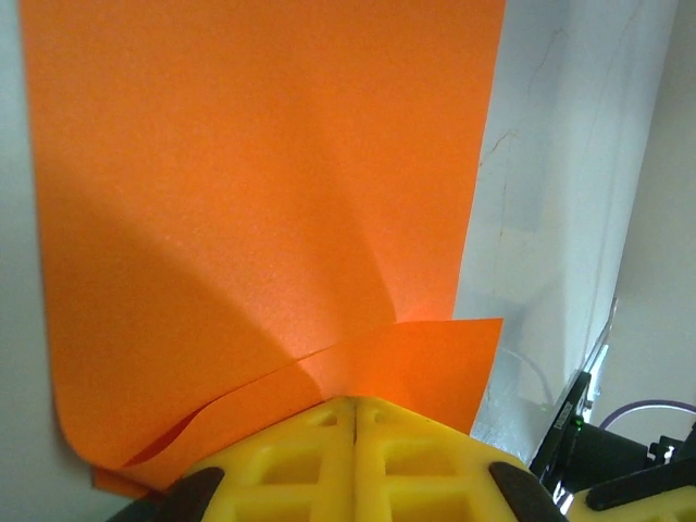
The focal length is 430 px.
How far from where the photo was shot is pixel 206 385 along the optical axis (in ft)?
0.218

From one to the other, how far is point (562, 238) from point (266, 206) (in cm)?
21.8

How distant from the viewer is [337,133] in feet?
0.253

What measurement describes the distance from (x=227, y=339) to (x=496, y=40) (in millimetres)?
109

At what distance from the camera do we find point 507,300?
181 millimetres

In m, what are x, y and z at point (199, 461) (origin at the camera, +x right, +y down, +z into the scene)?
(-0.023, 0.031, 0.066)

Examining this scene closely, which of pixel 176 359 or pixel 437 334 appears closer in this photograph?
pixel 176 359

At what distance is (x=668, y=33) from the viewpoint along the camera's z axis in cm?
42.1

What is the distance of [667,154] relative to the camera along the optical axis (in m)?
0.524

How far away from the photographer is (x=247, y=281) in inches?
2.69

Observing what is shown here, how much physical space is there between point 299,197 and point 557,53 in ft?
0.479

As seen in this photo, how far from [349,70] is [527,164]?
0.370 feet

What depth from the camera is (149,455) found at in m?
0.061

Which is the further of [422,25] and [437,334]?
[437,334]

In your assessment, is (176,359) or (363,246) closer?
(176,359)

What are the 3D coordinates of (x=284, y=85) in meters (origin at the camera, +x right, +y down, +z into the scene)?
(-0.010, -0.027, 0.066)

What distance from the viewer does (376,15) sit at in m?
0.079
